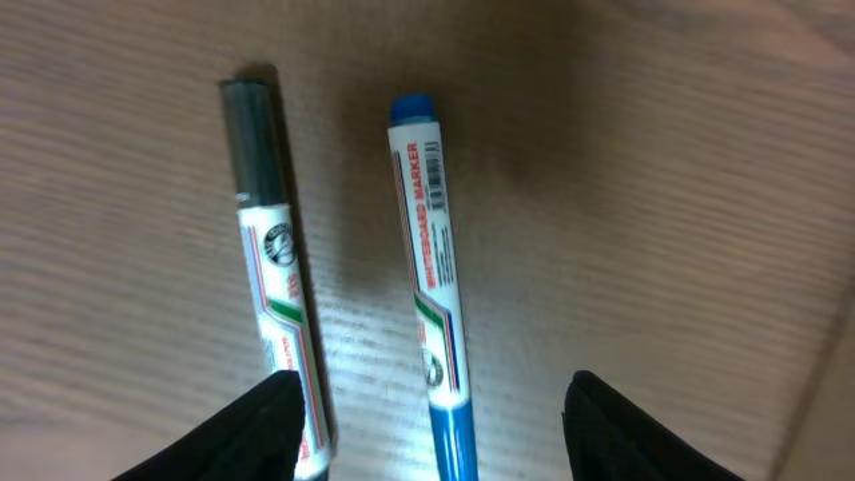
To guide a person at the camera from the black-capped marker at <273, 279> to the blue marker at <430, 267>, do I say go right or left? right
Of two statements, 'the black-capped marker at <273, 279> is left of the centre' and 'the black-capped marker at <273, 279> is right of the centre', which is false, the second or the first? the second
